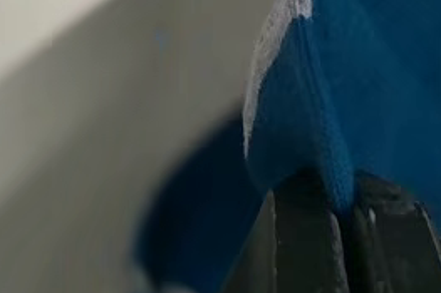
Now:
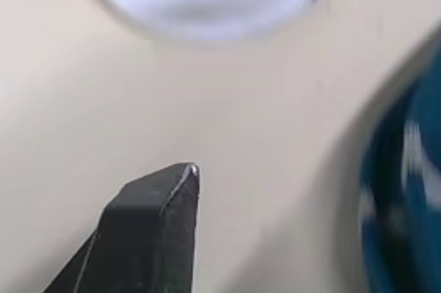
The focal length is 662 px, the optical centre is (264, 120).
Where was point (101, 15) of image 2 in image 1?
out of view
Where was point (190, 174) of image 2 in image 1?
on the gripper
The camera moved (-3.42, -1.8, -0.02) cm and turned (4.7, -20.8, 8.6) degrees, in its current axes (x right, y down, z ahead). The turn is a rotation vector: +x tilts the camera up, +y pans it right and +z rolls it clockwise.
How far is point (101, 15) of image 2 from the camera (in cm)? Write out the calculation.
Match in image 1: out of view, so can't triangulate
Depth by eye ≈ 17.9 cm
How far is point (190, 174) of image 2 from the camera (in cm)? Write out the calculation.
Match in image 1: it moves with the camera, so can't triangulate
Depth by eye ≈ 9.5 cm
